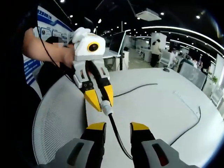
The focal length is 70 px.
I'd like to know the width of the gland seen at 105,106. In meters, please. Number only. Answer: 0.020
